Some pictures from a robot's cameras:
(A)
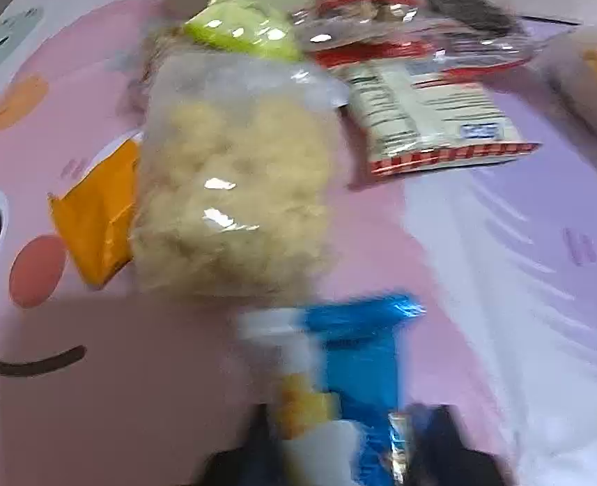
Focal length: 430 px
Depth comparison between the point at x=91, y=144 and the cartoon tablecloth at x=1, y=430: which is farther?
point at x=91, y=144

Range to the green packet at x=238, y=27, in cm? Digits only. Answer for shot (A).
16.0

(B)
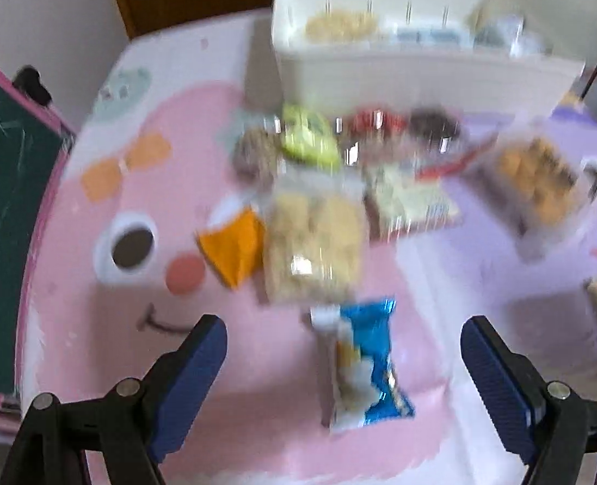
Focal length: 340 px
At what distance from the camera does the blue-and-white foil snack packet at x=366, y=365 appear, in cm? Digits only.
17.4

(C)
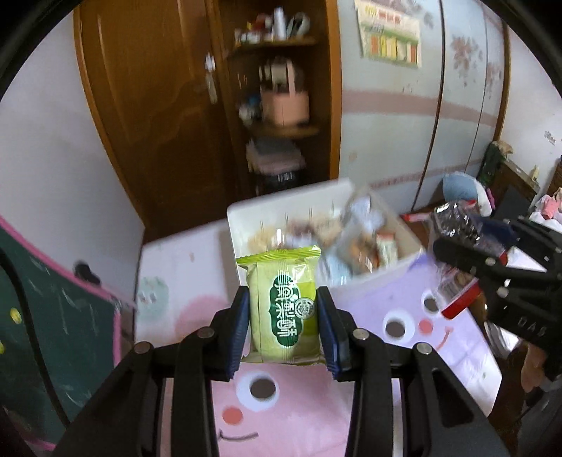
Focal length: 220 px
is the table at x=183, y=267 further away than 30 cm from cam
yes

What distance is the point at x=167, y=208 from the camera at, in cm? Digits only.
149.4

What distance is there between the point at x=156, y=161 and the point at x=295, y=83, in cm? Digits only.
101.8

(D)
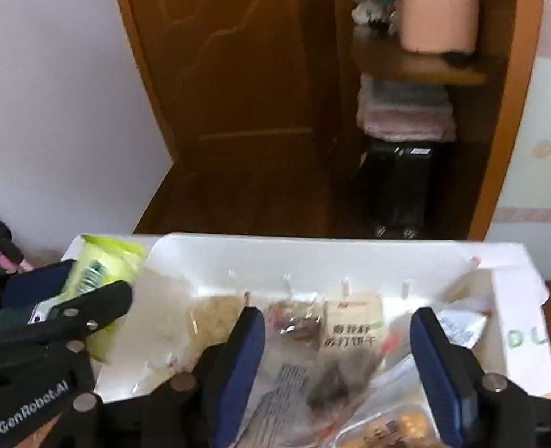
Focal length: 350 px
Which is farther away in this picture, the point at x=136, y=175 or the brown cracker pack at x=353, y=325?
point at x=136, y=175

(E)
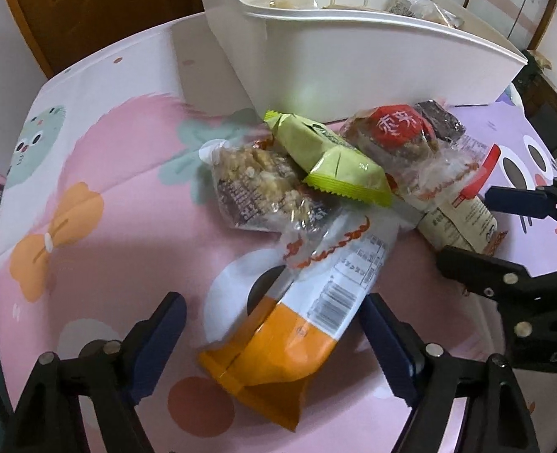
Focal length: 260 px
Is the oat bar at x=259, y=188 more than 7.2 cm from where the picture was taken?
yes

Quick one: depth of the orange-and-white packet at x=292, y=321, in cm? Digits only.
9.7

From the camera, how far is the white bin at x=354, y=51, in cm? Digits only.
10.4

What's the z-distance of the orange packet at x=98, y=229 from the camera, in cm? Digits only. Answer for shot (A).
14.5

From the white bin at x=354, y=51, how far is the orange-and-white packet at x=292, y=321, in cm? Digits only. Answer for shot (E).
13.2

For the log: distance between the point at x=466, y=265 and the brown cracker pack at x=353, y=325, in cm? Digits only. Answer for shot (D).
11.5

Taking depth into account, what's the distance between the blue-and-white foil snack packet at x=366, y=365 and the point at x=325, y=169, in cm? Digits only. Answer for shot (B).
13.8

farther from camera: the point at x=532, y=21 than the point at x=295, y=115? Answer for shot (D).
no

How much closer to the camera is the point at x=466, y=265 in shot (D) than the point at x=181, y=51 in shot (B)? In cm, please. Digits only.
12.5

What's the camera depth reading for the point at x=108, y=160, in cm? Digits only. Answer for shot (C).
102.7

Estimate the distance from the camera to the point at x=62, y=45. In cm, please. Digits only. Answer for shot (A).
25.6

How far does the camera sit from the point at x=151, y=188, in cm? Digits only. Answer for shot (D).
153.0

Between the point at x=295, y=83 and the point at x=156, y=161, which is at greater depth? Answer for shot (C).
point at x=156, y=161

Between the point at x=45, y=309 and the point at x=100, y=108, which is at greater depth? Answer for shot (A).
point at x=100, y=108

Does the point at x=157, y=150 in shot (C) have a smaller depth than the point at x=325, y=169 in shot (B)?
no

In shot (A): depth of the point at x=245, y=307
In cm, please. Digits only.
14.0

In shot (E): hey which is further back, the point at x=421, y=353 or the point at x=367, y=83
point at x=367, y=83

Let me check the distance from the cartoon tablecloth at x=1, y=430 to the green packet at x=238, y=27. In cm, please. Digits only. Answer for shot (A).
18.5

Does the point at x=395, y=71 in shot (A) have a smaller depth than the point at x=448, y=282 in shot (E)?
no

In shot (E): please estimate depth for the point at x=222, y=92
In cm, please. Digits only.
17.7

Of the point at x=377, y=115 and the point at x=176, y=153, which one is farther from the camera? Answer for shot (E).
point at x=176, y=153

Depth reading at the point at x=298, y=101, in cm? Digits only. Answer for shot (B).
27.0

